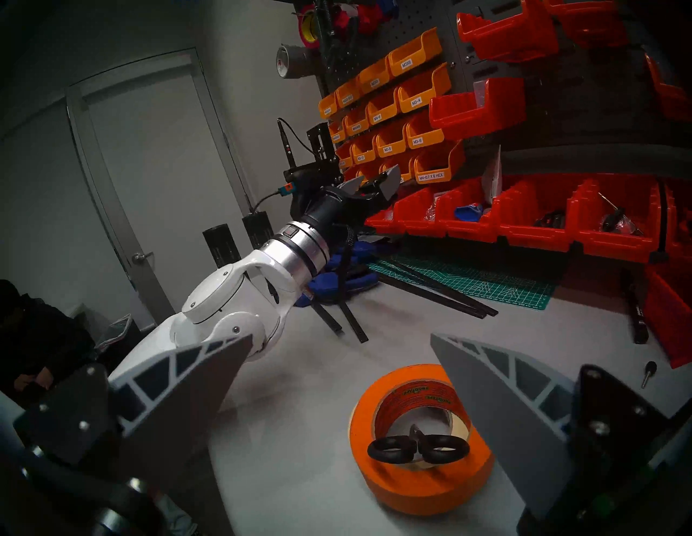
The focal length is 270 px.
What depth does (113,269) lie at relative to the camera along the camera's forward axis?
70.08 inches

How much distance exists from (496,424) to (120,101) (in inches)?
103.05

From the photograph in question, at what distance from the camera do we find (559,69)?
1.041 ft

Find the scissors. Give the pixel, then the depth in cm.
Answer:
[407, 451], 14.7 cm

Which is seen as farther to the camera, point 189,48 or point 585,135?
point 189,48

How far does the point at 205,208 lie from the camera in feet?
6.777

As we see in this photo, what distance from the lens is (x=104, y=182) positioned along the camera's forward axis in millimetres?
1640

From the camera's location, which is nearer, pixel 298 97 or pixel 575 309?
pixel 575 309

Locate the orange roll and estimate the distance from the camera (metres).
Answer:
[423,495], 0.140 metres

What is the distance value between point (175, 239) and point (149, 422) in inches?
91.11

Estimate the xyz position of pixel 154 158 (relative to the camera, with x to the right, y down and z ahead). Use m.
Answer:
(-1.419, -0.817, 1.811)

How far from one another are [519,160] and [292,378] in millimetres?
549

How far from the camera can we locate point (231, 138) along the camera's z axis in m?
2.069

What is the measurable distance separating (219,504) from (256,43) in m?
2.264

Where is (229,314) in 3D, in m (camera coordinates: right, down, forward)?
(-0.112, 0.049, 0.257)

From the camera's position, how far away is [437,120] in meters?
0.388

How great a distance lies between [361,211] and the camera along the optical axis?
0.340m

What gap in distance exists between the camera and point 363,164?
0.728 metres

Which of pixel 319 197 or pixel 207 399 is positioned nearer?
pixel 207 399
